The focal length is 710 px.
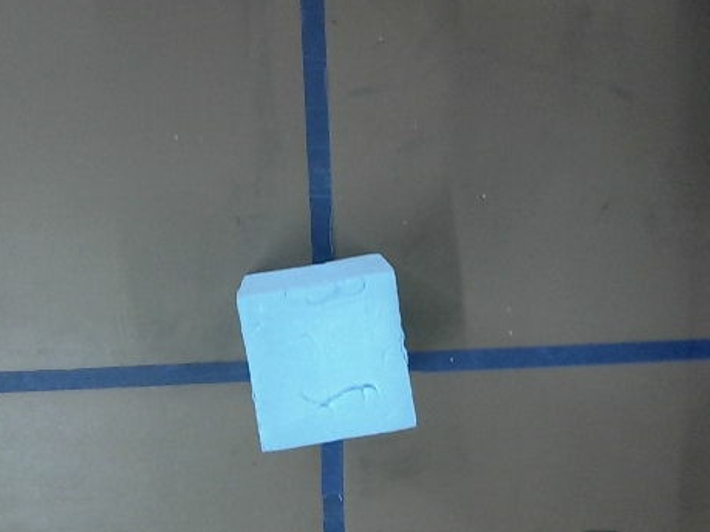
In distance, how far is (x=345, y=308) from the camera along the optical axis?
0.864ft

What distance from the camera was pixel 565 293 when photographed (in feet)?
1.077

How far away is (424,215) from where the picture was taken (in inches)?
12.53

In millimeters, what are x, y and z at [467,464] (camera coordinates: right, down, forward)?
(53, 94, 338)

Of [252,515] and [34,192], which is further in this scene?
[252,515]

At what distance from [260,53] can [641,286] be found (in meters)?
0.197

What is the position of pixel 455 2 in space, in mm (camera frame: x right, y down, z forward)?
(42, -110, 306)

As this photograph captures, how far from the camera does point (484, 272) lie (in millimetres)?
324

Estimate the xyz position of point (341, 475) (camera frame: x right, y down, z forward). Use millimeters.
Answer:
(-7, 99, 334)

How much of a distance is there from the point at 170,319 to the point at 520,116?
0.582 ft

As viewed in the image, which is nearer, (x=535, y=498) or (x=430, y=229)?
(x=430, y=229)

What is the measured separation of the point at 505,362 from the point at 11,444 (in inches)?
9.10

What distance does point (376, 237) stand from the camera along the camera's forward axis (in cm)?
31.8

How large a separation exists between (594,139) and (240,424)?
0.664ft

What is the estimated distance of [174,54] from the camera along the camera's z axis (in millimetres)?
300

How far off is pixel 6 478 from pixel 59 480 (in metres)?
0.025

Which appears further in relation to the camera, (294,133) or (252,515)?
(252,515)

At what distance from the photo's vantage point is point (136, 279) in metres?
0.313

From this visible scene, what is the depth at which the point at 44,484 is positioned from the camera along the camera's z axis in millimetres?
324

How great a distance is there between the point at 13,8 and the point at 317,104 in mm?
133

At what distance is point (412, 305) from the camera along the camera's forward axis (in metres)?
0.324
